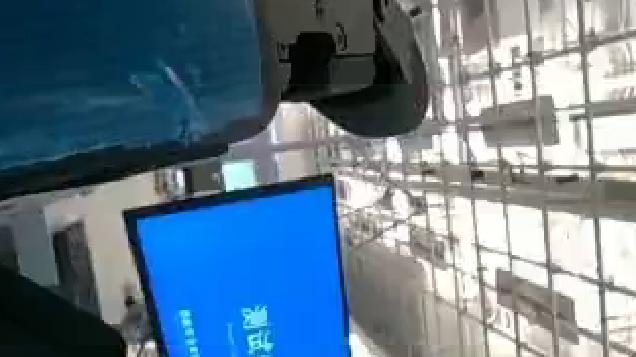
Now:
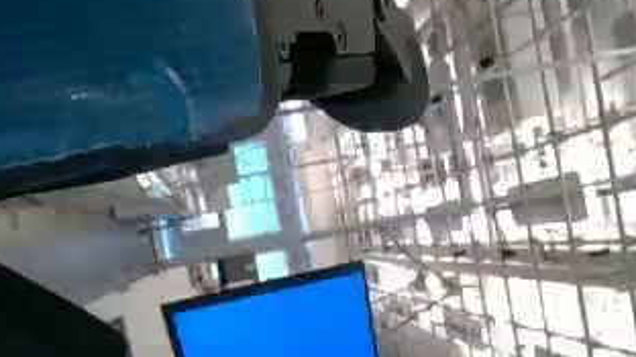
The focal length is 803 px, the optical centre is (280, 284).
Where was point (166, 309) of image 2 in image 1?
[128, 215]
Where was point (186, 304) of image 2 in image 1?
[149, 212]
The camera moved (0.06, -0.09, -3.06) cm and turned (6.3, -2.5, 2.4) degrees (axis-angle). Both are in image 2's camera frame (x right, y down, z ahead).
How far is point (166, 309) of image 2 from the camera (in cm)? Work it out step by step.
Match in image 1: (128, 215)
Lens distortion: small
Corrected for the turn = (128, 215) rotated by (-6.3, 2.5, -2.4) degrees = (164, 309)
Disparity in x = 164 - 166 = -2 px, too small to triangulate
Depth by eye ~ 132.4 cm
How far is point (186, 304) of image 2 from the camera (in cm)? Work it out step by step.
Match in image 1: (149, 212)
Lens distortion: small
Corrected for the turn = (149, 212) rotated by (-6.3, 2.5, -2.4) degrees = (184, 305)
Disparity in x = 184 - 186 = -2 px, too small to triangulate
Depth by eye ~ 132.6 cm
